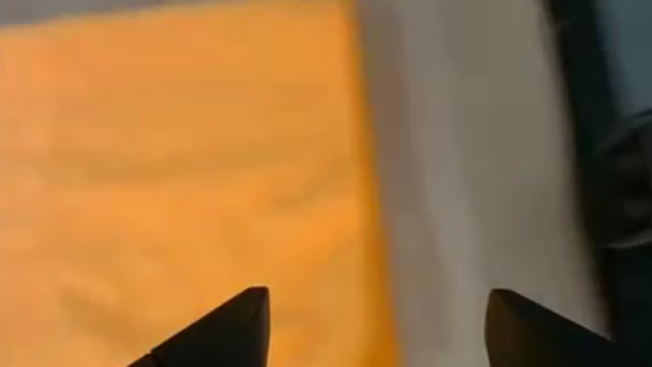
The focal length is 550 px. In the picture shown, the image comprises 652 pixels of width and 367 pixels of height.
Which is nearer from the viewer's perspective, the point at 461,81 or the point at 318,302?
the point at 318,302

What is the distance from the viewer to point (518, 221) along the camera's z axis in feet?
0.78

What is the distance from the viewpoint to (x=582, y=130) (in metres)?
0.25

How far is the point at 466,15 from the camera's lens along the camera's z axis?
276mm

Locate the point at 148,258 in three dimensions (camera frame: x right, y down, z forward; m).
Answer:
(-0.080, 0.034, 0.243)

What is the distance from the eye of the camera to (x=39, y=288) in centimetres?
24.5

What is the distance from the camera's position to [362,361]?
21.4cm

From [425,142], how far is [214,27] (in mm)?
123

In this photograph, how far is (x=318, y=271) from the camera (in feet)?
0.75

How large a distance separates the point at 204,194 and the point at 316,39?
0.10 metres

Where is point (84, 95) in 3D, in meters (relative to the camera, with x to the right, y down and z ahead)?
(-0.121, -0.044, 0.276)

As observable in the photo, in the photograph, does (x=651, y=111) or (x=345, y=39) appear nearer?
(x=651, y=111)

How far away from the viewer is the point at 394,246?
0.24 m

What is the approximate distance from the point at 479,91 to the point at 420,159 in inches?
1.76

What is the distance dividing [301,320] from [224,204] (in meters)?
0.07

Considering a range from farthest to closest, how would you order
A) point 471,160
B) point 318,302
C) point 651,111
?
point 471,160 → point 318,302 → point 651,111

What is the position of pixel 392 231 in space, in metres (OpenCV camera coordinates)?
(0.029, 0.021, 0.240)

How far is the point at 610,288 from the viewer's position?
0.734ft

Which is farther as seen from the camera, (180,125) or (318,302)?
(180,125)

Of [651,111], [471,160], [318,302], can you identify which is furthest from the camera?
[471,160]

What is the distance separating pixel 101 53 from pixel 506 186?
211 mm

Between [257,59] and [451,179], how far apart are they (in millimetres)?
112

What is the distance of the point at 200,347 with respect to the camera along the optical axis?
77 mm
